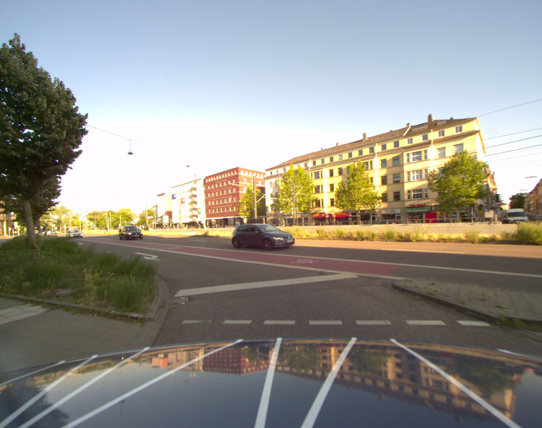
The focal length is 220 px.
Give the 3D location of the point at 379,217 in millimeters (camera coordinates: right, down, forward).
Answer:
(22364, 751, 44033)

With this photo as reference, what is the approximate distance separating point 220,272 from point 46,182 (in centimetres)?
658

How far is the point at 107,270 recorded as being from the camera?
6.76 meters

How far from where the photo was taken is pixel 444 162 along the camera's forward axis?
36.9 m

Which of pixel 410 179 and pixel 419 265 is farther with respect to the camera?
pixel 410 179

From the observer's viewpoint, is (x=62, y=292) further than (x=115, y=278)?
No

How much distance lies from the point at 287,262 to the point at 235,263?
223 cm

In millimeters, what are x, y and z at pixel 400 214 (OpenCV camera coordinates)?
(25140, 81, 41638)

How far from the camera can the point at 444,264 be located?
22.9 ft

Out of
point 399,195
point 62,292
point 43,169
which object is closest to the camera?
point 62,292

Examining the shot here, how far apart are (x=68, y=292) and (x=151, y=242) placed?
19922mm

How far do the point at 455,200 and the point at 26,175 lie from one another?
44.5m

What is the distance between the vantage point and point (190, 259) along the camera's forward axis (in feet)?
35.7

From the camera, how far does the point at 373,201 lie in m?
38.9

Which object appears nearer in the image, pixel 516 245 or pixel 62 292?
pixel 62 292

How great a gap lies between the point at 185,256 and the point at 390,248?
10.8 metres

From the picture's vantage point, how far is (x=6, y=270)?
722 centimetres

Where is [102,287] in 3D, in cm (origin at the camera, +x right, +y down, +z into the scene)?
(-428, 190, 574)

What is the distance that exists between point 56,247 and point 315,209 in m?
46.0

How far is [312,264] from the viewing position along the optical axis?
813 cm

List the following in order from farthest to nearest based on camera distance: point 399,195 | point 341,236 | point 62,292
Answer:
1. point 399,195
2. point 341,236
3. point 62,292

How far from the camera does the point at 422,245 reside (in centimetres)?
1109

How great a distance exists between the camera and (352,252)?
409 inches
